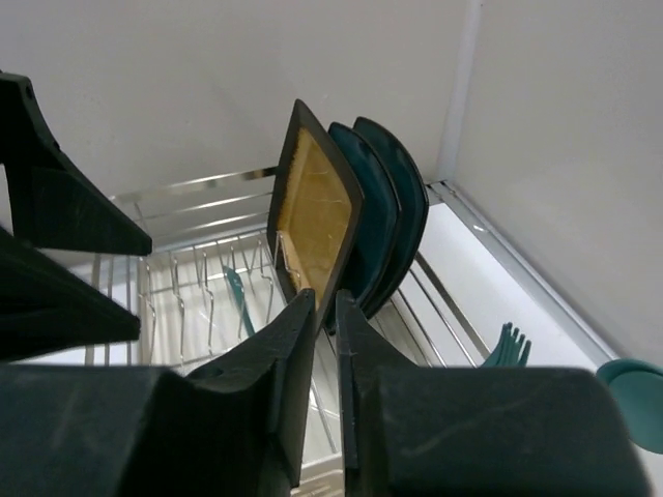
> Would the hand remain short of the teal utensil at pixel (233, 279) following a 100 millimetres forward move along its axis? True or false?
True
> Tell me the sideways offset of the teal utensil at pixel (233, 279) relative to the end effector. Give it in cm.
13.1 centimetres left, approximately.
